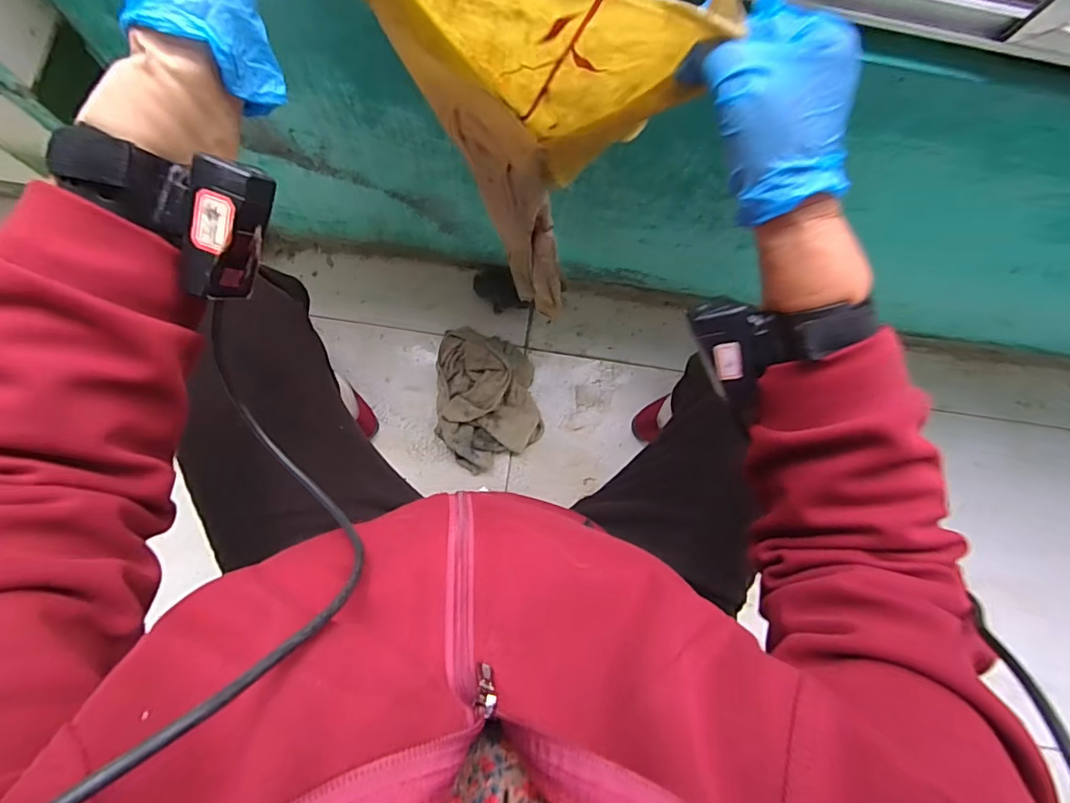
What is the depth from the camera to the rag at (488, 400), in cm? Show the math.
Edges: (473, 329), (473, 474)
True size across the line of sight ≈ 26.4 cm
Size in the image = 474 - 329 = 145 px
Focal length ≈ 510 px
Depth = focal length · true size / size in the image = 510 · 26.4 / 145 = 92.9 cm
